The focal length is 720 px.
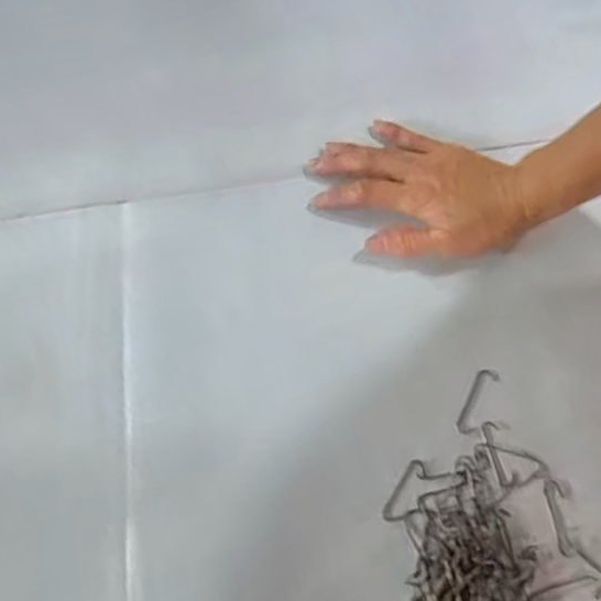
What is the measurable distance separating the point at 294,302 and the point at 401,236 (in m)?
0.086

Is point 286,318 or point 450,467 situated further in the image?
point 286,318

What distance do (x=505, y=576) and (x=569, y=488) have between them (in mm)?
63

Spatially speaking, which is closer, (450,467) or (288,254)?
(450,467)

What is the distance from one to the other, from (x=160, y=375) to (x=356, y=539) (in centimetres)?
16.0

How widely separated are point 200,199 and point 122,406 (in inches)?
5.80

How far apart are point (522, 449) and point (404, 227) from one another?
0.521ft

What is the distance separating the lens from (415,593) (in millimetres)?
416

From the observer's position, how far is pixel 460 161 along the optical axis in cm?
47.6

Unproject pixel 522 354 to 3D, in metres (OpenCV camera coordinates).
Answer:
(0.146, 0.035, 0.461)

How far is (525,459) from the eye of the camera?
437mm

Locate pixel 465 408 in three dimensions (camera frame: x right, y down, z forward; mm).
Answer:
(105, 67, 453)

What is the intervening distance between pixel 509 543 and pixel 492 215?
0.194 m

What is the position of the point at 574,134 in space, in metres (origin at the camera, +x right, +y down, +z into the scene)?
(0.166, -0.100, 0.409)

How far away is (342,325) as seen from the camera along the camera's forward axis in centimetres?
48.7

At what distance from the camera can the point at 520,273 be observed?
1.577 ft

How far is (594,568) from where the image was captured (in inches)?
16.20

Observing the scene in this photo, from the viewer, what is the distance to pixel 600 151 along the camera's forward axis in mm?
396

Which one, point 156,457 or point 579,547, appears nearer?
point 579,547

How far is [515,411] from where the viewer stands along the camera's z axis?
0.448 metres

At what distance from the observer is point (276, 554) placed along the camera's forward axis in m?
0.444
